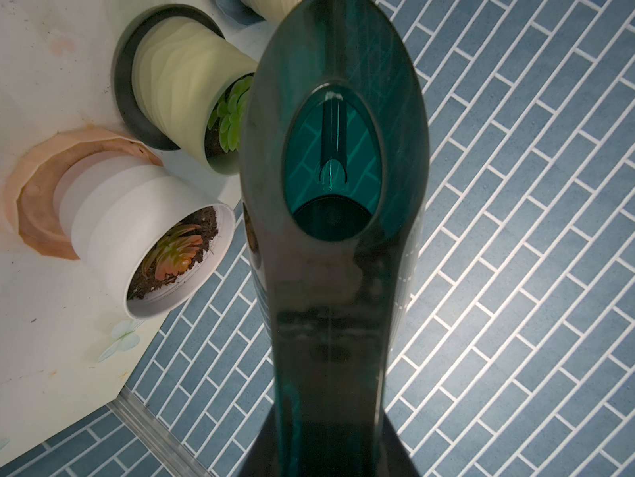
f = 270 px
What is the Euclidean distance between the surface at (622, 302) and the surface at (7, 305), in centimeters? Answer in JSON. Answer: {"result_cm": 85.7}
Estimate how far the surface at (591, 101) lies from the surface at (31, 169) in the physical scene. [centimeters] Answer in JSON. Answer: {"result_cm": 75.4}
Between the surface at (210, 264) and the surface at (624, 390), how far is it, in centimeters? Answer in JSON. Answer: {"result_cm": 70.7}
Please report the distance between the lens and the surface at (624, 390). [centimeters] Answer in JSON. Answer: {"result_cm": 44.9}
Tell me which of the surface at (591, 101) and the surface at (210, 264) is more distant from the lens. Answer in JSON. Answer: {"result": "surface at (591, 101)"}
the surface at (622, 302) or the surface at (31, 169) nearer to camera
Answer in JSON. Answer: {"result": "surface at (31, 169)"}
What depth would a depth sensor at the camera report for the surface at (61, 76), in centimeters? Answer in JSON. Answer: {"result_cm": 21.1}
